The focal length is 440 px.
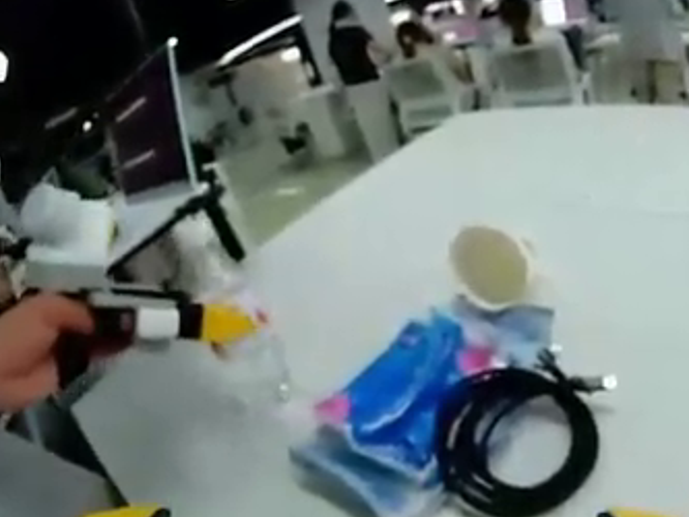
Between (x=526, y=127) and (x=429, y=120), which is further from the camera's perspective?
(x=429, y=120)

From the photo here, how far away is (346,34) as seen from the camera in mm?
3212

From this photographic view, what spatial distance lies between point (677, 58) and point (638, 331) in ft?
9.062

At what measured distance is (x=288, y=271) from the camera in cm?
62.9

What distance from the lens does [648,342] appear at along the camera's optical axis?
28.4 cm

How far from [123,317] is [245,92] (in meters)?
5.106

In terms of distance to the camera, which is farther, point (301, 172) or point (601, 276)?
point (301, 172)

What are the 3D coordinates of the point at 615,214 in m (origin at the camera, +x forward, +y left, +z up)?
(0.463, -0.328, 0.063)

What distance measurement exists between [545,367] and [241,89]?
5.217 metres

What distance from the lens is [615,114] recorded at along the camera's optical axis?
814 mm

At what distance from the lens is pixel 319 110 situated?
4033 mm

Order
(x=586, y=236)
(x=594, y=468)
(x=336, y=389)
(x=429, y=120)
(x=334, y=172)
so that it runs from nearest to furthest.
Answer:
(x=594, y=468) < (x=336, y=389) < (x=586, y=236) < (x=429, y=120) < (x=334, y=172)

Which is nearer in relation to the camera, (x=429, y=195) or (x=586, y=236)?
(x=586, y=236)

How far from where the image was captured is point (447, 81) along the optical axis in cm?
265.0

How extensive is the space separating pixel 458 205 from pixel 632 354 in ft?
1.252

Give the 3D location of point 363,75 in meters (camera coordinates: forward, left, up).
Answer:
(3.355, -0.134, 1.497)

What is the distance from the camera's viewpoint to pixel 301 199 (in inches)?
139.76

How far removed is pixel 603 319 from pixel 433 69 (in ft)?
8.586

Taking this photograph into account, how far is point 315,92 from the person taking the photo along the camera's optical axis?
3953 millimetres

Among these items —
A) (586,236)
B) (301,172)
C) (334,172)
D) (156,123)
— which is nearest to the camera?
(586,236)

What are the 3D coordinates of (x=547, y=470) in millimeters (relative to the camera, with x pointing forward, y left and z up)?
(231, -127, -131)

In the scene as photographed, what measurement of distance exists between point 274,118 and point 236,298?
4.950 meters

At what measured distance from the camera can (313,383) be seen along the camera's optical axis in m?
0.395
